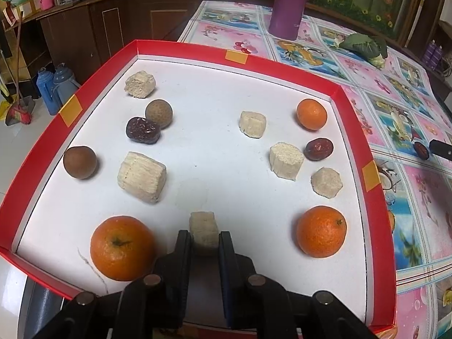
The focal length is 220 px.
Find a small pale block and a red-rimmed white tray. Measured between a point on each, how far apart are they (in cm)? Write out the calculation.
Small pale block: at (203, 232), depth ~ 11.5 cm
Red-rimmed white tray: at (36, 148), depth ~ 12.6 cm
Gap across the image ~ 13.0 cm
Depth gap = 12.6 - 11.5 = 1.1 cm
Straight-line distance = sqrt(gap across the image**2 + depth gap**2) = sqrt(13.0**2 + 1.1**2) = 13.0 cm
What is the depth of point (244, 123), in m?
0.176
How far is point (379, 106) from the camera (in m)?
0.258
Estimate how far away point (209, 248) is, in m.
0.115
